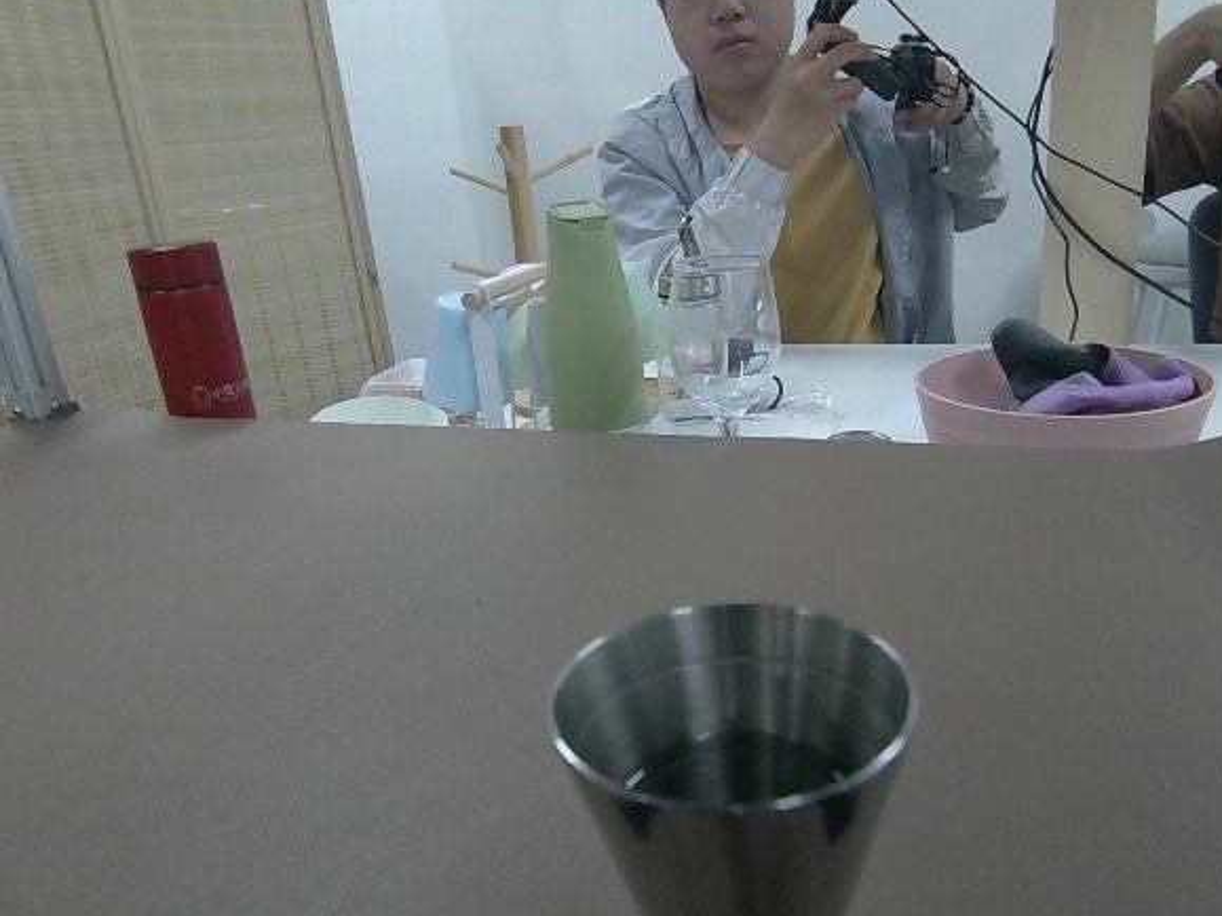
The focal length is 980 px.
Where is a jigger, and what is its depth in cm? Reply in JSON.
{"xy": [729, 737], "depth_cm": 15.0}
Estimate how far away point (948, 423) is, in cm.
65.2
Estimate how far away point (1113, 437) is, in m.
0.60
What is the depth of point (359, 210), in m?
1.94
